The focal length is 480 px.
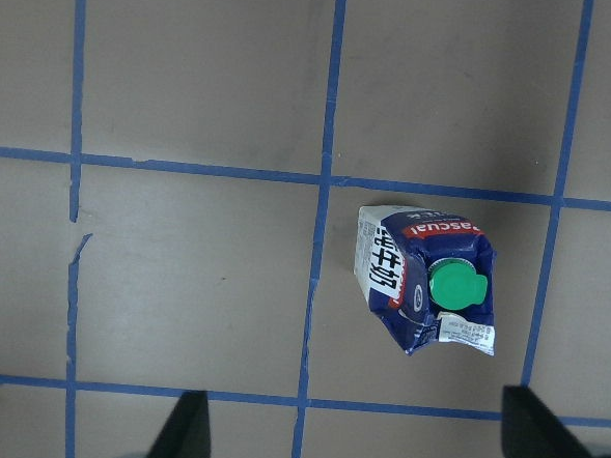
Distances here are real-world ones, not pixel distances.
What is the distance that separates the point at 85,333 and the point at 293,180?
26.8cm

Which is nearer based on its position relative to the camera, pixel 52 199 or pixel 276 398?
pixel 52 199

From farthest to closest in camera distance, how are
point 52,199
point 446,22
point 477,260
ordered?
point 52,199 → point 446,22 → point 477,260

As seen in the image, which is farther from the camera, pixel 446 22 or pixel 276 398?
pixel 276 398

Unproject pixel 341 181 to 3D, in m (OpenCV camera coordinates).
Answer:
(0.037, -0.047, 0.480)

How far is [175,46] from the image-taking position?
0.457m

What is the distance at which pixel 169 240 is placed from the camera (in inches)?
19.30

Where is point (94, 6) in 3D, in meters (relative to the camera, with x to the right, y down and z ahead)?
(-0.197, -0.209, 0.451)

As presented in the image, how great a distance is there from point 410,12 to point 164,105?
0.828ft

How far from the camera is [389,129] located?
471 mm

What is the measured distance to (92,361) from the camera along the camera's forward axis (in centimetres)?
51.2

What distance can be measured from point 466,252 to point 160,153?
31.1 cm

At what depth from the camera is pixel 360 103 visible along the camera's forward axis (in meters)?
0.467

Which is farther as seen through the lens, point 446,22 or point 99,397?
point 99,397

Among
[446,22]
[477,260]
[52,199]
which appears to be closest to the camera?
[477,260]

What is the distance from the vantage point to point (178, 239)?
1.608 feet

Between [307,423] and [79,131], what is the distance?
383 millimetres

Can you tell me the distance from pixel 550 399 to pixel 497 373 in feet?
0.227

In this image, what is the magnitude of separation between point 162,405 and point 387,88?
406 mm

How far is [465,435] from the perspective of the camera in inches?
20.80

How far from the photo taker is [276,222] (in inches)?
19.18

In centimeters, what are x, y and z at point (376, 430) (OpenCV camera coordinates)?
(7.7, 22.1, 52.7)

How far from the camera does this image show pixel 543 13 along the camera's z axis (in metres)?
0.451
